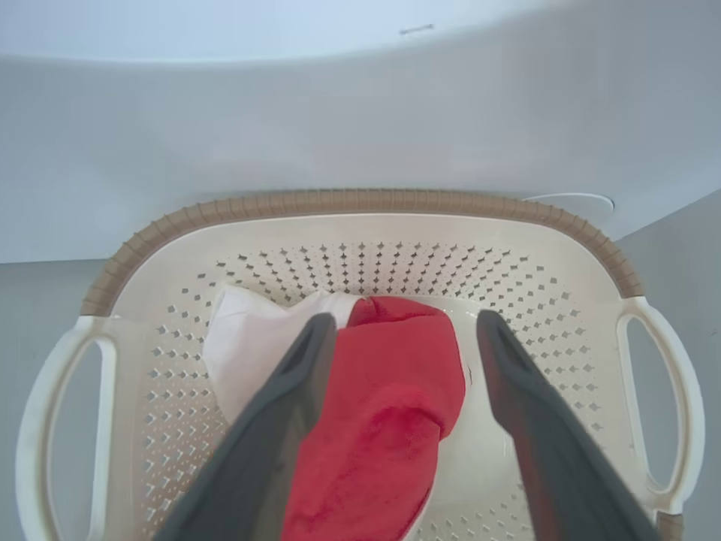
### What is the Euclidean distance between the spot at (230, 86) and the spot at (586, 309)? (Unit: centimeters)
19.8 cm

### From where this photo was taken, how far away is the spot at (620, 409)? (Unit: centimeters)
16.1 cm

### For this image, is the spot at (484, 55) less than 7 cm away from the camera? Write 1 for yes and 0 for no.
0

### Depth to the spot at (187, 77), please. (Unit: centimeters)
14.7 cm

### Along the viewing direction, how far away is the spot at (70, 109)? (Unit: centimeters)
16.1 cm

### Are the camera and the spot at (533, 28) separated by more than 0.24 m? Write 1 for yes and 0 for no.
0

